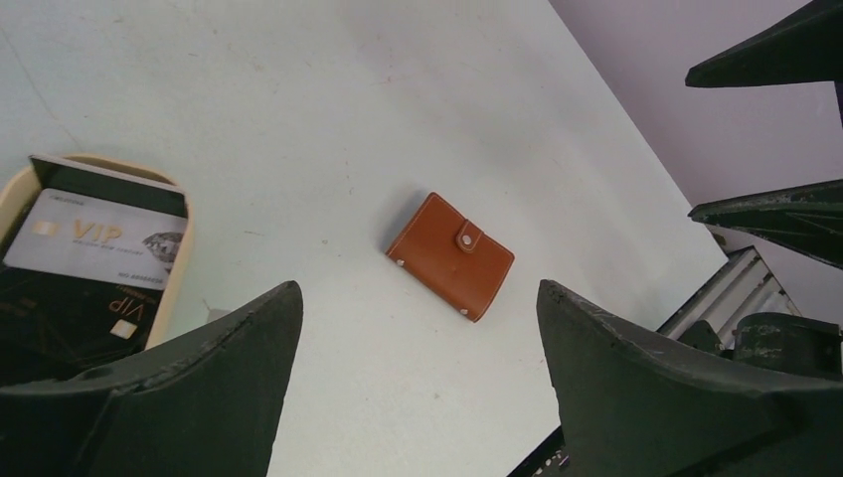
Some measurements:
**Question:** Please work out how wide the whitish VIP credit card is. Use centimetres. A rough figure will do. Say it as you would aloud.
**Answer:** five centimetres

